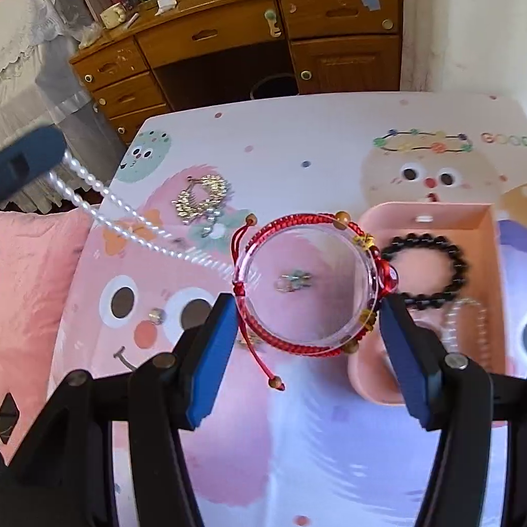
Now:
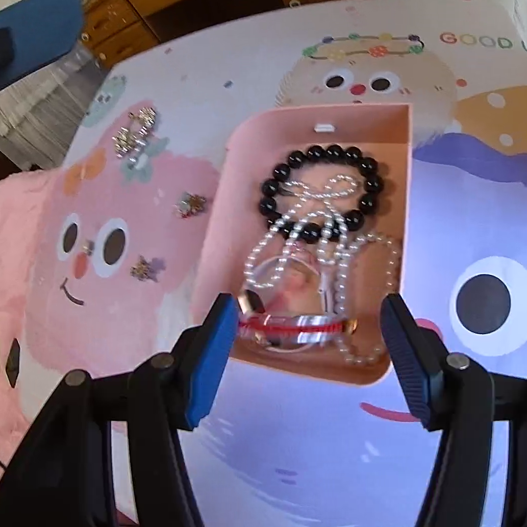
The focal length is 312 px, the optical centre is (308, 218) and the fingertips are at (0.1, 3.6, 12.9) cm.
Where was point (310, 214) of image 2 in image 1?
[421, 288]
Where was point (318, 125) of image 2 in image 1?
[418, 217]
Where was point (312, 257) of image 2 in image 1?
[427, 321]
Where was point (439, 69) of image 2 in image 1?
[485, 165]
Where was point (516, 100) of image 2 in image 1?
out of view
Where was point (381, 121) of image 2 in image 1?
[466, 216]
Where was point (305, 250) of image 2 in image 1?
[419, 315]
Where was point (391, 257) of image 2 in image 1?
[480, 314]
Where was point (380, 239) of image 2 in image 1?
[470, 303]
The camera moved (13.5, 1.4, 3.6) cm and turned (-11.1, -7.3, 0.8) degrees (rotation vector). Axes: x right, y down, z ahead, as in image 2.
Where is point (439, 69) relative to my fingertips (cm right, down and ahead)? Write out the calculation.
In image 1: (485, 165)
Lens distortion: too large to triangulate
Estimated depth ~ 25.5 cm
Right of the camera ~ 12.5 cm
Down from the camera ~ -14.2 cm
Offset = (right, down, depth) - fingertips = (12.5, -14.2, 25.5) - (0.1, 3.6, 12.9) = (12.4, -17.8, 12.6) cm
Between the fingers? no
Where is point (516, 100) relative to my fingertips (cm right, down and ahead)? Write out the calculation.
In image 1: out of view, so can't triangulate
Estimated depth ~ 22.1 cm
Right of the camera ~ 18.7 cm
Down from the camera ~ -10.6 cm
Offset = (right, down, depth) - fingertips = (18.7, -10.6, 22.1) - (0.1, 3.6, 12.9) = (18.6, -14.2, 9.2) cm
Between the fingers? no
